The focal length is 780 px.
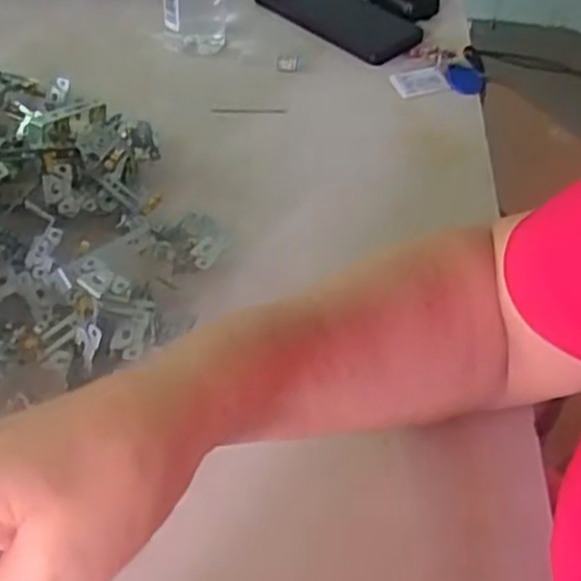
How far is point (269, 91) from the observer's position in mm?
694

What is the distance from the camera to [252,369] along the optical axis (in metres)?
0.30

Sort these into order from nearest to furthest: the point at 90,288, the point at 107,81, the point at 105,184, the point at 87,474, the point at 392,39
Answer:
the point at 87,474
the point at 90,288
the point at 105,184
the point at 107,81
the point at 392,39

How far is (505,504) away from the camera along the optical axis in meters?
0.43

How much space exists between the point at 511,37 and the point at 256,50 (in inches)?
76.15

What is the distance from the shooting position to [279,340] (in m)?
0.32

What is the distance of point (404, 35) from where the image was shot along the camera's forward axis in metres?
0.76

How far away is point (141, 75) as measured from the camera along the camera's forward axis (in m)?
0.69

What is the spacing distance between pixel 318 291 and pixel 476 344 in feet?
0.30

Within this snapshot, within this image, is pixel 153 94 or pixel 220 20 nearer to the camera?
pixel 153 94

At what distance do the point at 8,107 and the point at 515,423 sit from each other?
0.45 m

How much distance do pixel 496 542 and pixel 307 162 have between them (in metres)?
0.34

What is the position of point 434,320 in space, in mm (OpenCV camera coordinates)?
(70, 14, 378)

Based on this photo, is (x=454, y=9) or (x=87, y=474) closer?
(x=87, y=474)

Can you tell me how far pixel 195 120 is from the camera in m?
0.66

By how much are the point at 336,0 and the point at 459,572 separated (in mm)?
618

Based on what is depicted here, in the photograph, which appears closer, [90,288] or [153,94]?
[90,288]

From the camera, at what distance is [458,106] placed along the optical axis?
0.70 m

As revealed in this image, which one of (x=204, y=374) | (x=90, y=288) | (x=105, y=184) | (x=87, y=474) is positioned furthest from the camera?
(x=105, y=184)

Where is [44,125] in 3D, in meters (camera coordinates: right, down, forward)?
(-0.181, -0.122, 0.570)

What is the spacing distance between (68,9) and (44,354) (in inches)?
17.68

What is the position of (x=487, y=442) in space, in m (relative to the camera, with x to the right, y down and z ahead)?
(0.112, 0.086, 0.448)

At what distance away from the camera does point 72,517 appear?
0.25 metres
